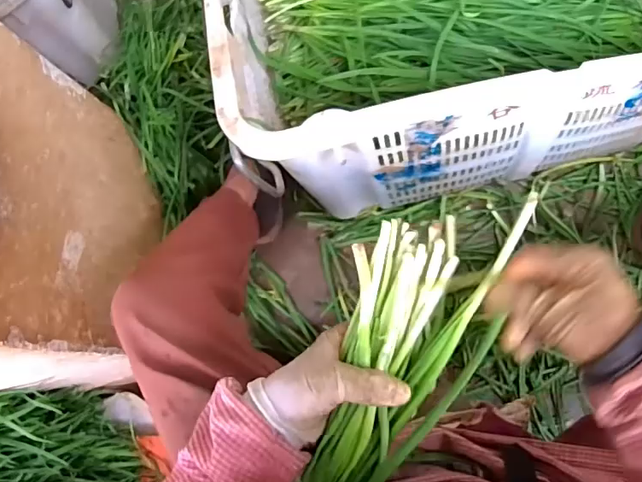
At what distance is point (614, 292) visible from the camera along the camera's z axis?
264 millimetres

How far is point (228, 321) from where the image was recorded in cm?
49.2

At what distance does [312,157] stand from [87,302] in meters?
0.29

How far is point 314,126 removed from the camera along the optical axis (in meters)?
0.49

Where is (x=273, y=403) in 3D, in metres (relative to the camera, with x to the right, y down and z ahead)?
(-0.032, 0.105, 0.331)

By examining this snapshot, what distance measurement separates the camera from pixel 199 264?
1.778ft

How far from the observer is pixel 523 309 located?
0.985 feet

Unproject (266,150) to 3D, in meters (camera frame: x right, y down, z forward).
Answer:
(-0.054, -0.088, 0.510)

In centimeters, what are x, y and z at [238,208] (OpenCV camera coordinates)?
(-11.4, -4.6, 71.6)

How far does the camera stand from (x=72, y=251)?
541mm

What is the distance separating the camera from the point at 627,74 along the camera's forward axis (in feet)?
1.53

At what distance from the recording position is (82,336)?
498 millimetres

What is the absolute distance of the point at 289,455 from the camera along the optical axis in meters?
0.32
